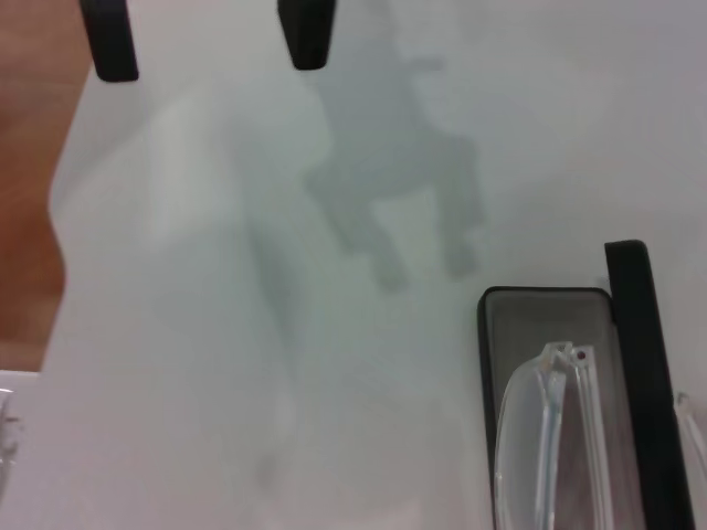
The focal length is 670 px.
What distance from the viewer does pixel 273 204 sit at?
1.186ft

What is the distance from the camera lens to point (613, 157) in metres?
0.383

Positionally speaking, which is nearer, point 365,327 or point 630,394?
point 630,394

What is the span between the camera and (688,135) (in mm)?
391

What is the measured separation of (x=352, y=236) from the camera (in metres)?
0.356

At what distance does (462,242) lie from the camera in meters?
0.358

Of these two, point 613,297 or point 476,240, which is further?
point 476,240

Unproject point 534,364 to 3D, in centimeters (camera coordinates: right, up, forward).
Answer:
(8.2, -4.6, 31.6)

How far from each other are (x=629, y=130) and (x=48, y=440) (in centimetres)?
34.7

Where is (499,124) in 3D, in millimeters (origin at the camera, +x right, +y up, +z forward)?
(80, 83, 388)

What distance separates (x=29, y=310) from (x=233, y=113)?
0.495 feet

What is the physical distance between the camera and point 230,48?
15.78 inches

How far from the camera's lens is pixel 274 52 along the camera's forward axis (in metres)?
0.401

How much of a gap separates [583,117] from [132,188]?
0.848 feet

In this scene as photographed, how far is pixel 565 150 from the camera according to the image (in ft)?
1.256

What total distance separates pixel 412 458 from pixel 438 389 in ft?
0.116

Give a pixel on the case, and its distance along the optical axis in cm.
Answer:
(528, 317), 33.0 cm

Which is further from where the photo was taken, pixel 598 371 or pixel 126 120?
pixel 126 120

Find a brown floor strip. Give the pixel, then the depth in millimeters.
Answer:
(29, 200), 356 millimeters
